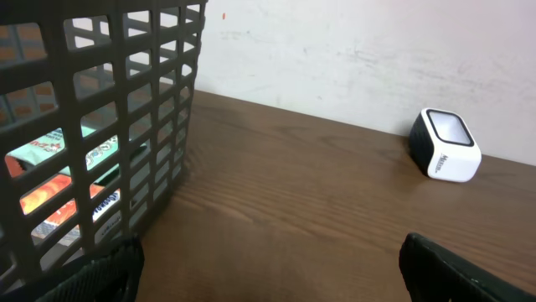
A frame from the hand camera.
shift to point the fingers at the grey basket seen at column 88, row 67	83 mm left, 52 mm up.
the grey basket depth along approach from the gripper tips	57 mm.
